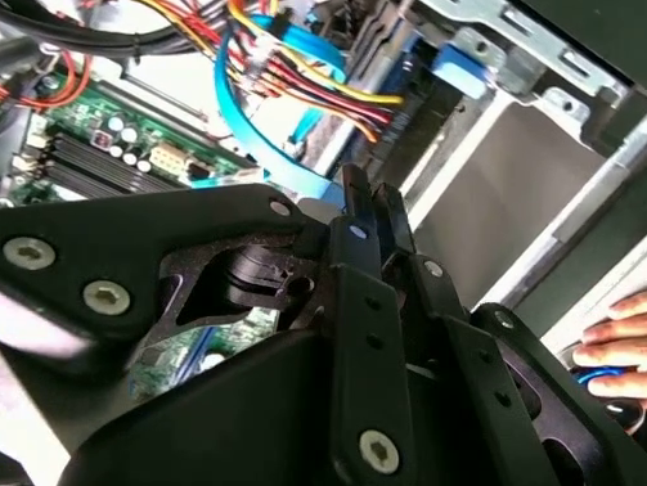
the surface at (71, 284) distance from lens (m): 0.068
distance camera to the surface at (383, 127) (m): 0.168
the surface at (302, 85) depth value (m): 0.163
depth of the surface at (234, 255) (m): 0.107
